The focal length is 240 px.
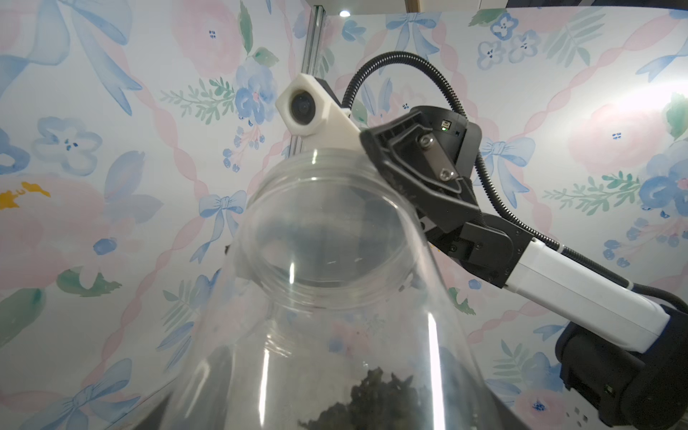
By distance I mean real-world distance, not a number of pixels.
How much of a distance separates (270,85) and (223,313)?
0.68 meters

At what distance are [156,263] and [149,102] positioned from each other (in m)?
0.28

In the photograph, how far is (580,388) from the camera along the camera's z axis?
0.968 feet

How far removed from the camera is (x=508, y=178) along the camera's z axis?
58.3cm

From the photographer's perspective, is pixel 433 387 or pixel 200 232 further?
pixel 200 232

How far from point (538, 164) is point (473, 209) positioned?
608mm

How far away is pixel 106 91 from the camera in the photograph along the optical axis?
1.156 feet

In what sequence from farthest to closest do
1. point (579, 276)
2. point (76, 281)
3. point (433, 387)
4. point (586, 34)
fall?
point (586, 34) → point (76, 281) → point (579, 276) → point (433, 387)

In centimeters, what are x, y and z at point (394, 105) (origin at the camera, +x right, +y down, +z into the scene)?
(15.4, -29.9, 67.2)

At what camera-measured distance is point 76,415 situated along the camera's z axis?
40.7 centimetres

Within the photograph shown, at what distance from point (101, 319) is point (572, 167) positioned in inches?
38.53

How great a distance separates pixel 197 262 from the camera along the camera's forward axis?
0.56m

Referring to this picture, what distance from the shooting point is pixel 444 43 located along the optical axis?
1.997ft

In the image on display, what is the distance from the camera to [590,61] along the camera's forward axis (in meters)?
0.51

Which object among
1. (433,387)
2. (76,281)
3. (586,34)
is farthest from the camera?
(586,34)

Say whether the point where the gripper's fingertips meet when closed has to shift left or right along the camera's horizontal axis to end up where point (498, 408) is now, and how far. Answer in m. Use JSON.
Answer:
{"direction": "right", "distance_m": 0.038}

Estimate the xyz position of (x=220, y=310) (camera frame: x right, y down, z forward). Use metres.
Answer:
(-0.038, 0.027, 0.076)

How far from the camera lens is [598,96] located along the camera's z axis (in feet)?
1.68

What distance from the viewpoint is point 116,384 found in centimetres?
45.6

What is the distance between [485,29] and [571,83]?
0.730ft

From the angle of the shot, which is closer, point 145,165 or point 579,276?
point 579,276

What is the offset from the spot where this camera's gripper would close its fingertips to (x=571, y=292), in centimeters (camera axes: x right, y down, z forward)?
(20.5, 0.9, 11.6)

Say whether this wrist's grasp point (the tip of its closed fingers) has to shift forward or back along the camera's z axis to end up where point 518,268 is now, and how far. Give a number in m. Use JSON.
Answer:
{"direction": "forward", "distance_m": 0.123}

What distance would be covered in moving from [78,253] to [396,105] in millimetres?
723

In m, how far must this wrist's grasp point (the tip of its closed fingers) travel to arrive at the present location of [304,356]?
0.03

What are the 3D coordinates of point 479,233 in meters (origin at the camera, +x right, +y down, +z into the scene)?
(0.122, 0.011, 0.207)
